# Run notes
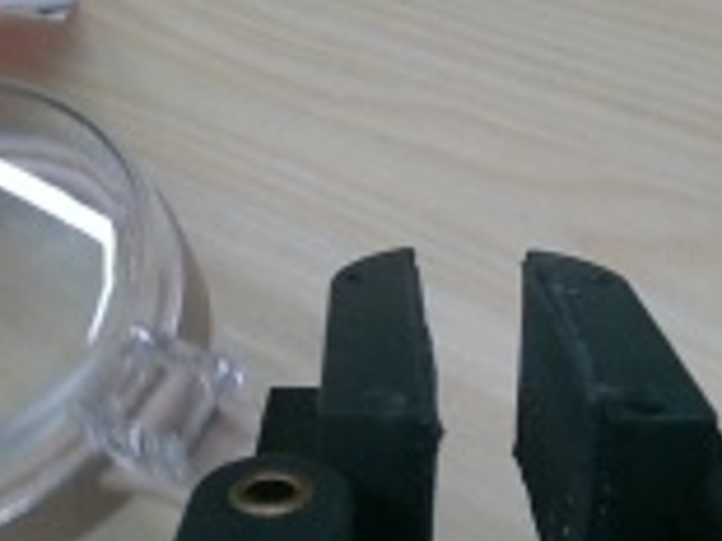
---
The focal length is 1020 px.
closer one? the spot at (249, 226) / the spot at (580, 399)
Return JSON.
{"value": "spot at (580, 399)"}
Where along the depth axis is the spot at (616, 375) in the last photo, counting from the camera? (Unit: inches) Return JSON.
{"value_in": 3.1}
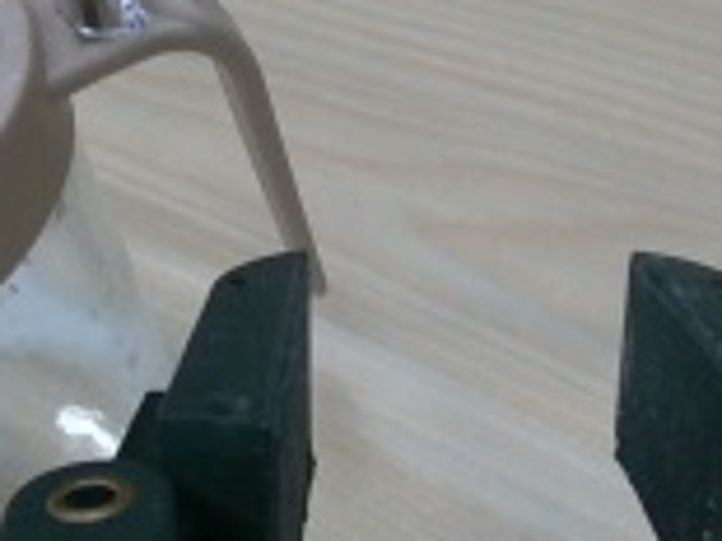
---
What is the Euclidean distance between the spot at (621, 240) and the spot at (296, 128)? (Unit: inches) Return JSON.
{"value_in": 3.4}
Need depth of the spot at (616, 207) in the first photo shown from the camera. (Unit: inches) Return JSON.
{"value_in": 10.9}
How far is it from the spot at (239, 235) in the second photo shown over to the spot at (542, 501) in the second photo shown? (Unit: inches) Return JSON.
{"value_in": 3.7}
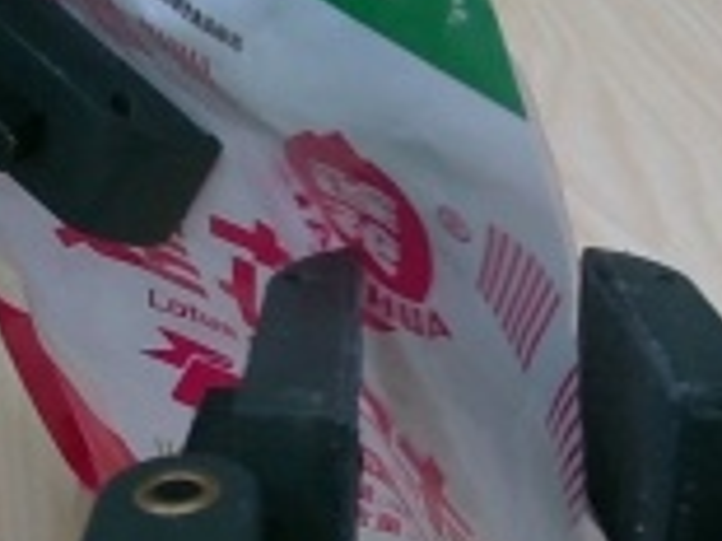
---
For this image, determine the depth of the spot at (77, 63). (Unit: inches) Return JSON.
{"value_in": 4.9}
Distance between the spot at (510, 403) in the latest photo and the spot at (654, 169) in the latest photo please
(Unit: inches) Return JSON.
{"value_in": 7.8}
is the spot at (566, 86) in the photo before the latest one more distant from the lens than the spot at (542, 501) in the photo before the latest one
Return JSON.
{"value": true}
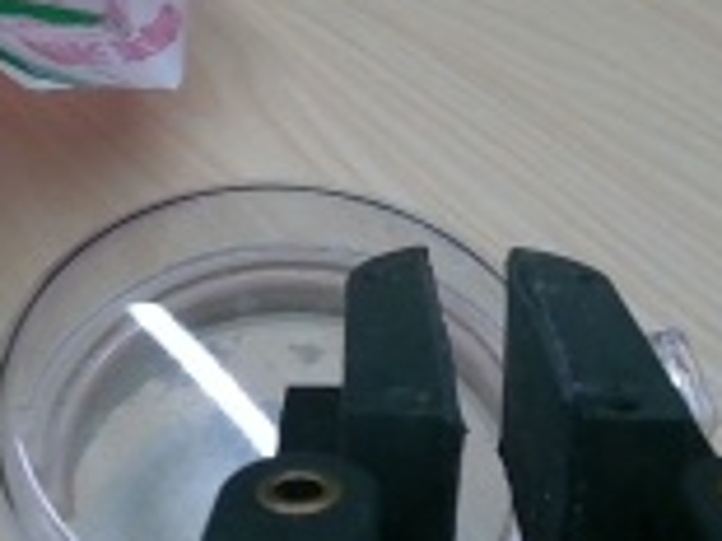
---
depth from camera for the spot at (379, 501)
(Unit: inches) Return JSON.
{"value_in": 2.7}
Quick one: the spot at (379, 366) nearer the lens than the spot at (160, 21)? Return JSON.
{"value": true}
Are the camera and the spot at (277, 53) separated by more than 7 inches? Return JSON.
{"value": true}
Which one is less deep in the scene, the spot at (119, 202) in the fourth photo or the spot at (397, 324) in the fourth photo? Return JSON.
{"value": "spot at (397, 324) in the fourth photo"}
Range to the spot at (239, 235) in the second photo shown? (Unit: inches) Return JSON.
{"value_in": 9.1}
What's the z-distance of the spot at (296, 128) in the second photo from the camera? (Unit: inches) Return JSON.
{"value_in": 10.0}
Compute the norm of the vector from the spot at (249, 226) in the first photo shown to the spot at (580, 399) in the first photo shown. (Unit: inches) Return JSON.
{"value_in": 8.5}
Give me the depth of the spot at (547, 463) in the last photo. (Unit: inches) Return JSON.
{"value_in": 3.2}
